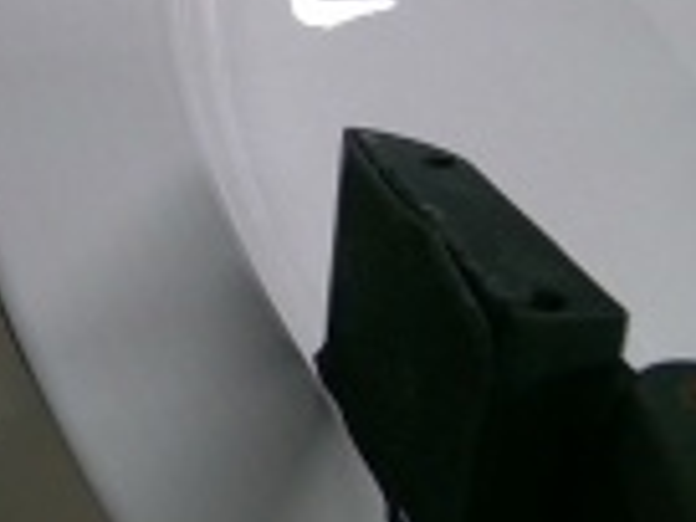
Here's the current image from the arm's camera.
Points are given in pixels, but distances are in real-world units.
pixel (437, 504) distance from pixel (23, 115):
1.8 inches
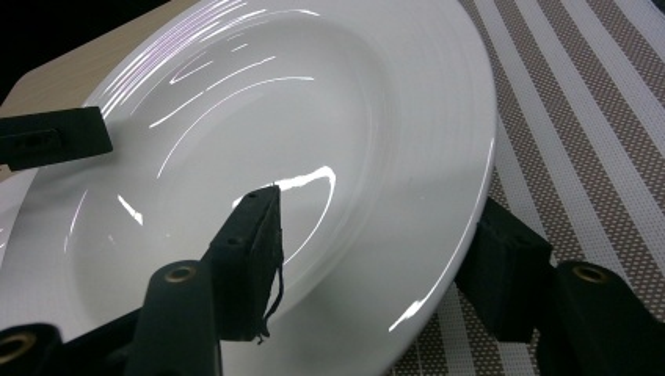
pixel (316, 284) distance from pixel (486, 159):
1.9 inches
